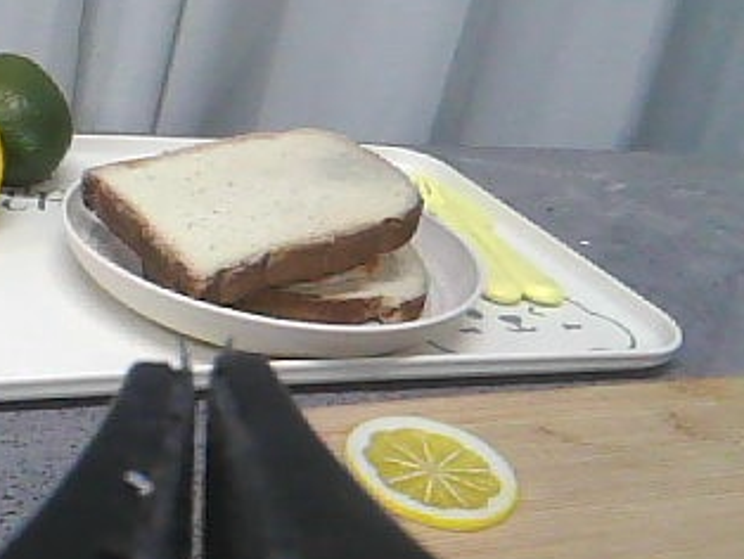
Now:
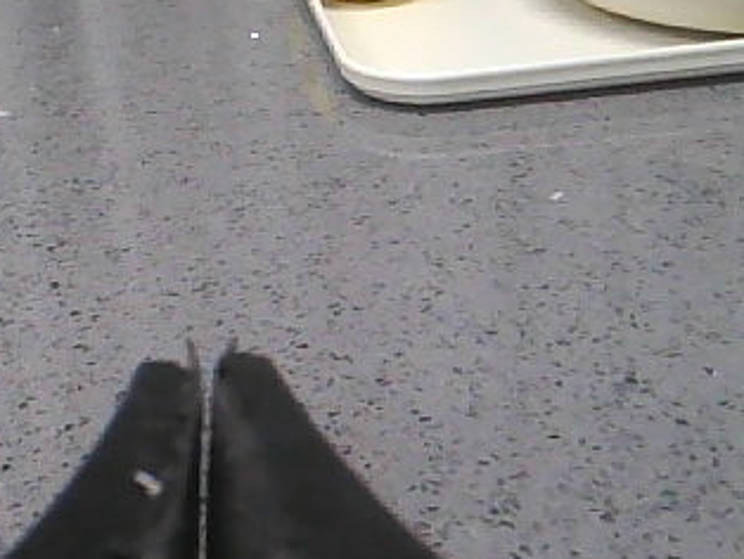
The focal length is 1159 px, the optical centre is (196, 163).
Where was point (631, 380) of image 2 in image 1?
out of view
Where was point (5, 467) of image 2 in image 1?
out of view
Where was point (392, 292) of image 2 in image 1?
out of view
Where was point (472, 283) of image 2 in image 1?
out of view
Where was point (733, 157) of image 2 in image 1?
hidden
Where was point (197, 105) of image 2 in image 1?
out of view
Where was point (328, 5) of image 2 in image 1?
out of view
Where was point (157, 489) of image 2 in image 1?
on the gripper
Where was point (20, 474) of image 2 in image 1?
out of view
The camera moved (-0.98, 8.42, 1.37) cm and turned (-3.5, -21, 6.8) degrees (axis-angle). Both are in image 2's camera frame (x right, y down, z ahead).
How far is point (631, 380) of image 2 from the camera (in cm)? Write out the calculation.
Match in image 1: out of view, so can't triangulate
Depth ≈ 25.9 cm
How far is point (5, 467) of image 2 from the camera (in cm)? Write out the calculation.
Match in image 1: out of view, so can't triangulate
Depth ≈ 25.2 cm
